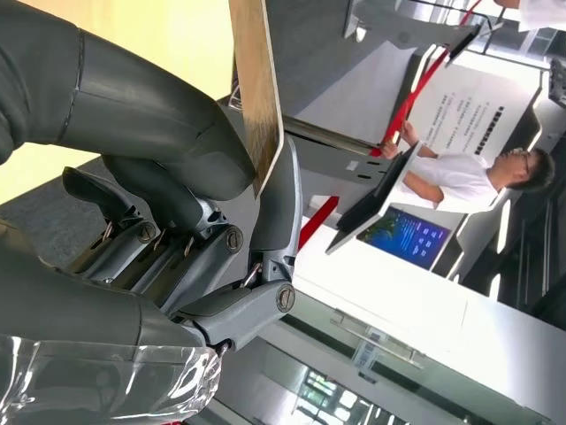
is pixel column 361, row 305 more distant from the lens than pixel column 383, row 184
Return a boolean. true
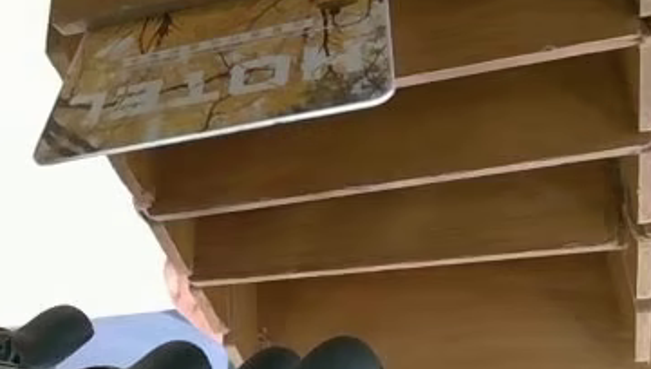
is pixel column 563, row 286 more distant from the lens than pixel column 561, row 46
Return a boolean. true
